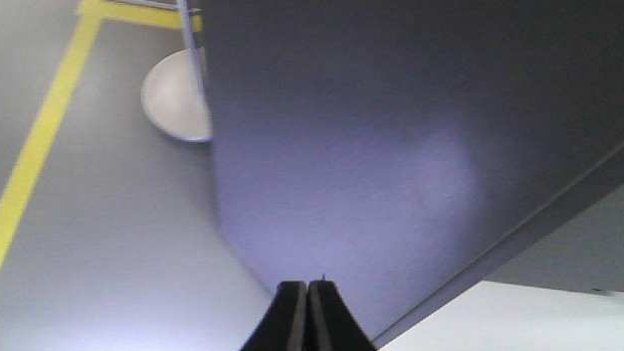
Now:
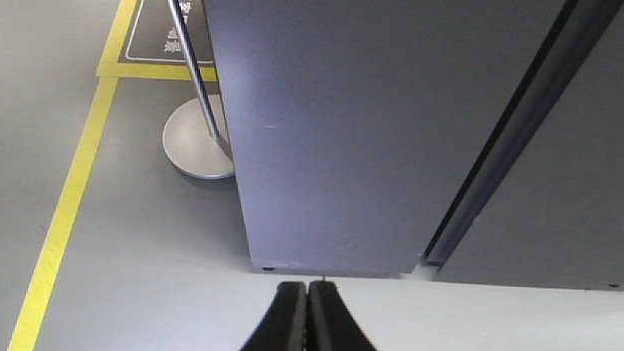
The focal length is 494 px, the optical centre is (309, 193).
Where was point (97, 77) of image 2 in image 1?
[79, 15]
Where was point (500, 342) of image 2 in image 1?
[480, 342]
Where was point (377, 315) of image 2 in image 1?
hidden
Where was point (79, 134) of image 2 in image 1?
[52, 77]
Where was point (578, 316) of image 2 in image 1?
[561, 321]
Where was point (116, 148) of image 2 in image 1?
[91, 96]
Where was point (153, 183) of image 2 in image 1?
[129, 139]
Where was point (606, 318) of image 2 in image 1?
[589, 326]
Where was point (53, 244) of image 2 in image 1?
[15, 196]
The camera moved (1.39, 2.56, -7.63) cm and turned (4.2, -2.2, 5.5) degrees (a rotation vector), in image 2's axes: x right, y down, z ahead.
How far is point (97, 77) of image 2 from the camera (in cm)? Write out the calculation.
Match in image 1: (79, 15)
Lens distortion: small
With the camera's turn undone = (79, 15) rotated by (-4.2, 2.2, -5.5) degrees = (93, 78)
Disparity in x = 93 − 97 = -4 px, too small to triangulate
Depth by eye ≈ 147.3 cm
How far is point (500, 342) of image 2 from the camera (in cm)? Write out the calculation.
Match in image 1: (480, 342)
Lens distortion: small
With the camera's turn undone = (480, 342) rotated by (-4.2, 2.2, -5.5) degrees = (522, 366)
Disparity in y = 366 − 342 = 24 px
Pixels from centre = 366 − 193 = 173 px
Depth = (focal length × move down − pixels from centre × move ahead) / disparity = (494 × 2.56 − 173 × (-7.63)) / 24 = (1264.64 − (-1319.99)) / 24 = 2584.63 / 24 = 107.7 cm
